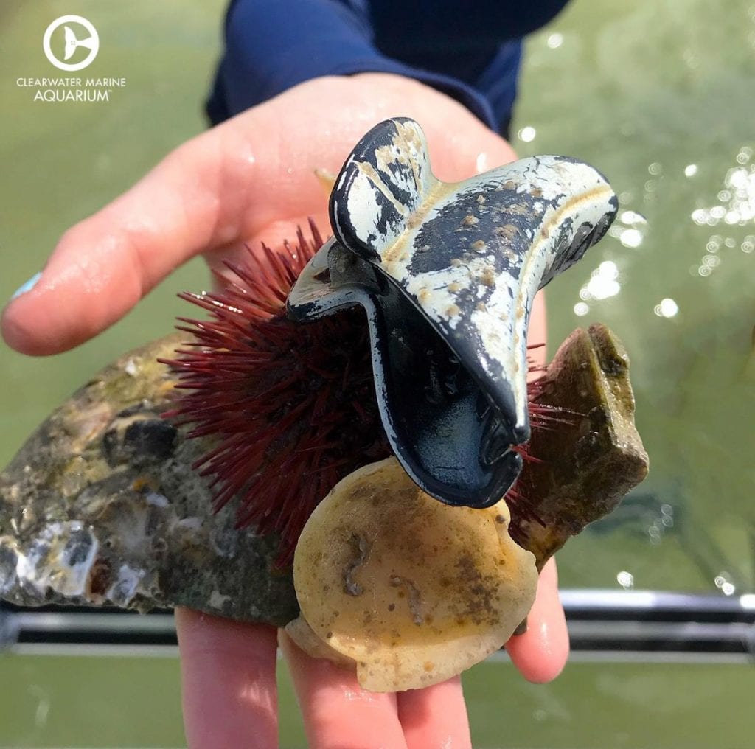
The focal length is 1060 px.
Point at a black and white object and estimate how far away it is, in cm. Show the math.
Pixel: (450, 295)
Opposite edges: (420, 130), (447, 501)
Span in the image = √((447 - 420)² + (501 - 130)²) = 372 px
Real span ≈ 5.9 cm
Distance = focal length × real span / span in the image = 1060 × 5.9 / 372 = 16.8 cm
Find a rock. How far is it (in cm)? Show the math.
Pixel: (580, 442)
Opposite edges: (540, 567), (607, 329)
Span in the image = √((607 - 540)² + (567 - 329)²) = 247 px
Real span ≈ 4.8 cm
Distance = focal length × real span / span in the image = 1060 × 4.8 / 247 = 20.6 cm
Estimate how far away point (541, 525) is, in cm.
21.3
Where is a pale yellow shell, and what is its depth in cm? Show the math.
Pixel: (408, 581)
Opposite edges: (296, 554), (528, 610)
Span in the image = √((528 - 296)² + (610 - 554)²) = 239 px
Real span ≈ 4.6 cm
Distance = focal length × real span / span in the image = 1060 × 4.6 / 239 = 20.4 cm
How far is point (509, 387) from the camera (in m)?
0.152
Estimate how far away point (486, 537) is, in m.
0.202
